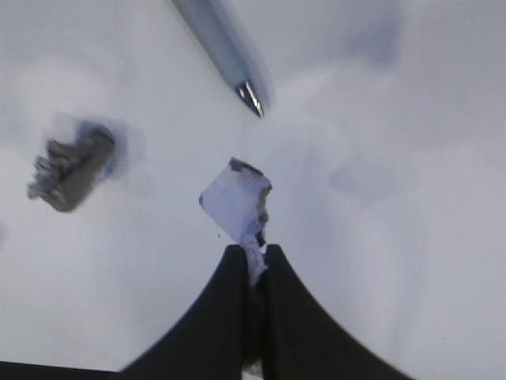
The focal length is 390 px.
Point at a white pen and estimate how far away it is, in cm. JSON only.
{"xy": [199, 15], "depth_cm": 14.3}
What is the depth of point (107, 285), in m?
0.211
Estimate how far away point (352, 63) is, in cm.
15.9
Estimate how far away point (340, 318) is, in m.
0.218
